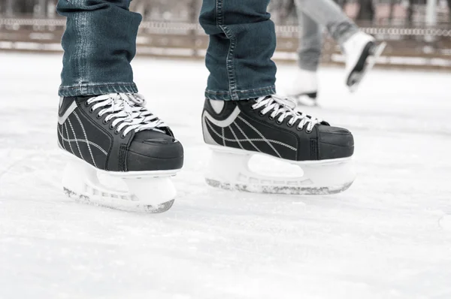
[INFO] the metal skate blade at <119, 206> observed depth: 174.3 centimetres.
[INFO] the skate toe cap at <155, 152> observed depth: 168.4 centimetres.
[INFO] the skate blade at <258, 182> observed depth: 194.7 centimetres.
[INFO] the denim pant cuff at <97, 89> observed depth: 177.8 centimetres.
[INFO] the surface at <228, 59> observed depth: 194.6 centimetres.
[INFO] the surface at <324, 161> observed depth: 189.8 centimetres.
